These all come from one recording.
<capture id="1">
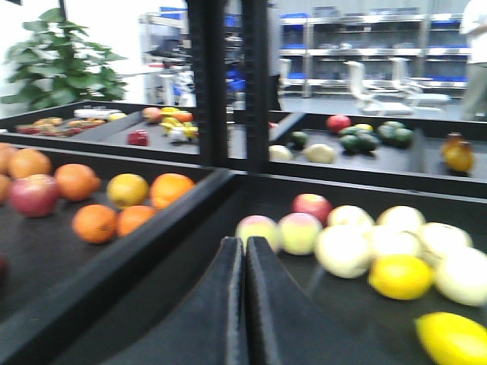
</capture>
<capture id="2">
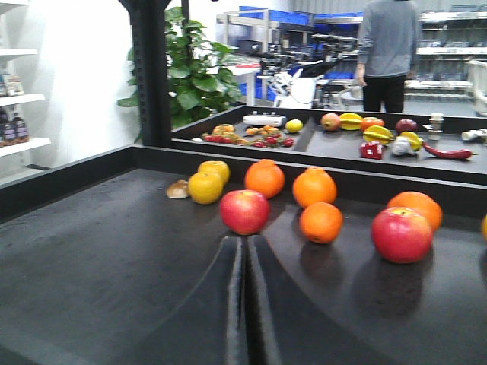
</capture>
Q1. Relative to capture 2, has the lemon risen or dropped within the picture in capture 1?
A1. dropped

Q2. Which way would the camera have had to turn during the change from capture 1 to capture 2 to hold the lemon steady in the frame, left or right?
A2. left

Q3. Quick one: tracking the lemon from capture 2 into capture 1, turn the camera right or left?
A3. right

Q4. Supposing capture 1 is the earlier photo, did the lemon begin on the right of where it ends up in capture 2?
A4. yes

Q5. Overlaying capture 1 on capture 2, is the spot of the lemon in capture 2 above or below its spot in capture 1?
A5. above

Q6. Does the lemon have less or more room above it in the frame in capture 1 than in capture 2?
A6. more

